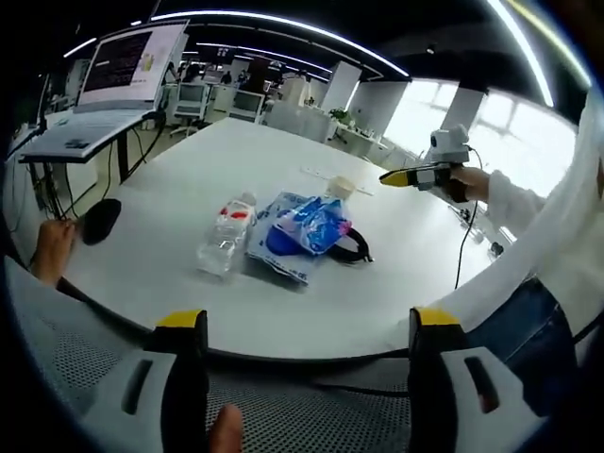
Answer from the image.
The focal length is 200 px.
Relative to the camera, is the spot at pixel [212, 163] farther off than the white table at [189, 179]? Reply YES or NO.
YES
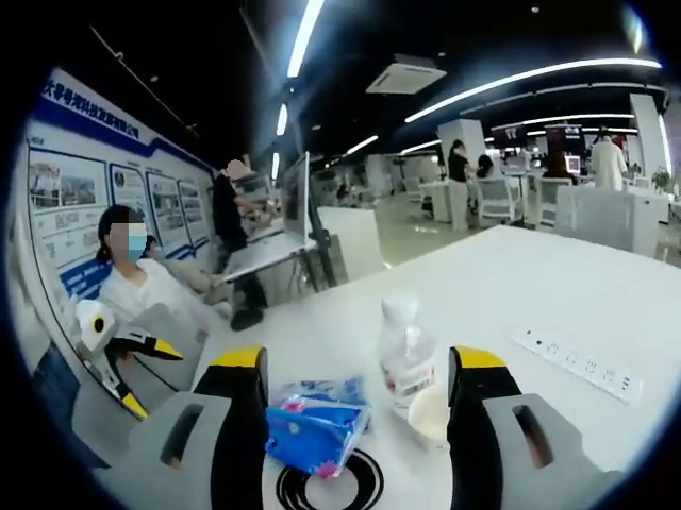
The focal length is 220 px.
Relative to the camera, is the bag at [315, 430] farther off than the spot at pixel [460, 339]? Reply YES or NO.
NO
